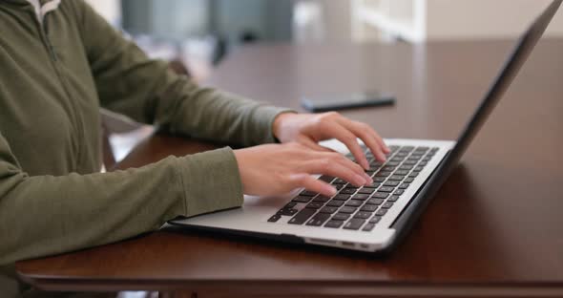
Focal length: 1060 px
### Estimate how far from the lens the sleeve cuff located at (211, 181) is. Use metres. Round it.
1.2 m

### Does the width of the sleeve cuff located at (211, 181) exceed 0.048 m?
Yes

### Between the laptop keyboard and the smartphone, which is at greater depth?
The smartphone

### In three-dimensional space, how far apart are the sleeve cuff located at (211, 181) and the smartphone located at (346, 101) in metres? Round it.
0.6 m

